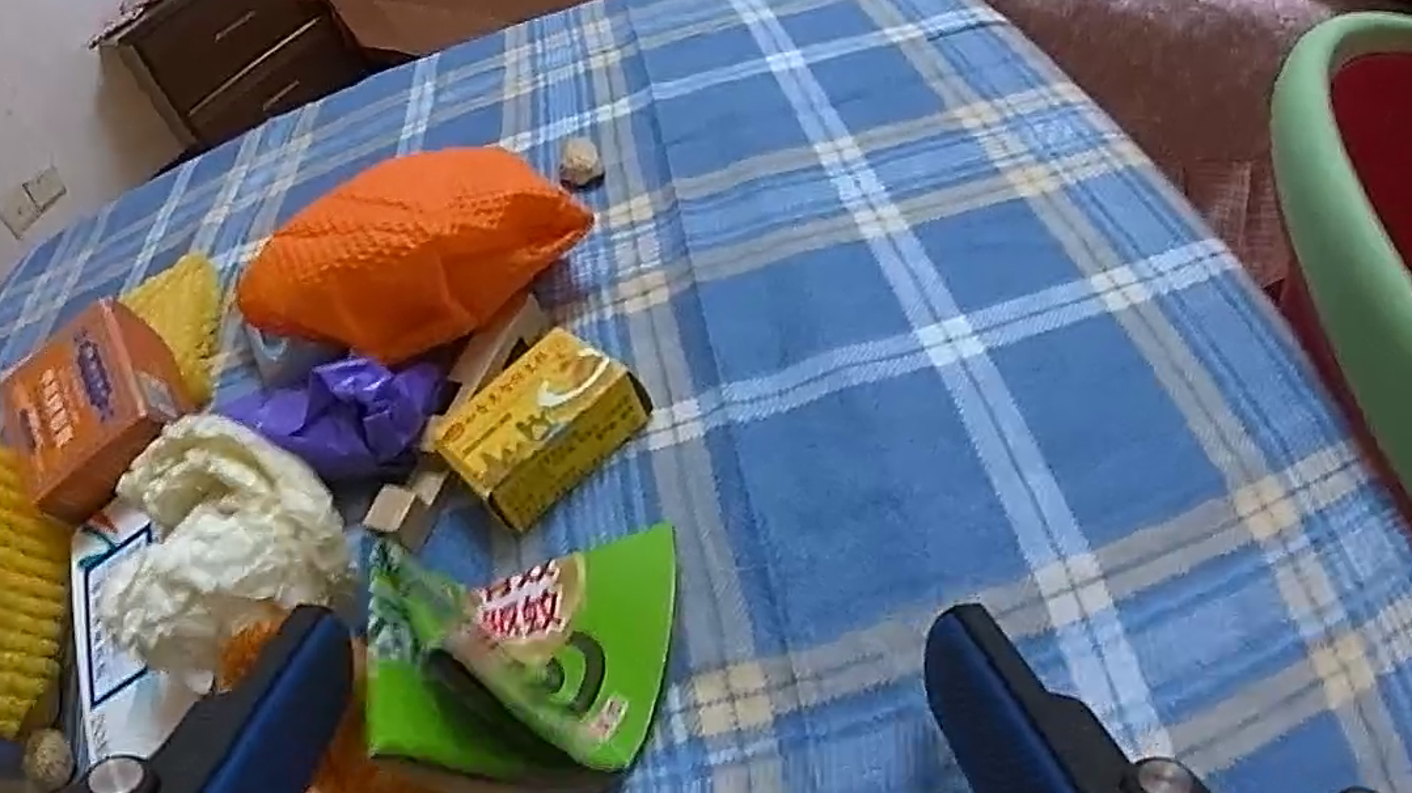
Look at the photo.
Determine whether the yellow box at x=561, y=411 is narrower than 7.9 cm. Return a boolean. true
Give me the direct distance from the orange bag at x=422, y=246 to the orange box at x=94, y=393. That's roughly 10.5 cm.
